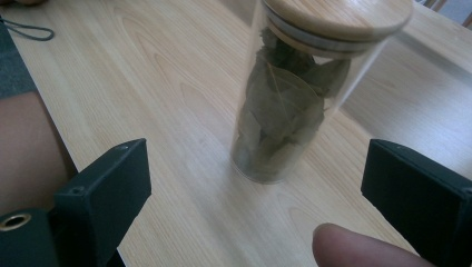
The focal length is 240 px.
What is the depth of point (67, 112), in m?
0.279
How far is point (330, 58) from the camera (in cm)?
11.9
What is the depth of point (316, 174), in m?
0.263
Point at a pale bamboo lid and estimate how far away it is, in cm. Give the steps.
Location: (356, 20)
Edge pixels: (284, 21), (407, 21)
Size in the image = 407 - 284 = 123 px
True size ≈ 5.4 cm
Depth = focal length × true size / size in the image = 240 × 5.4 / 123 = 10.5 cm
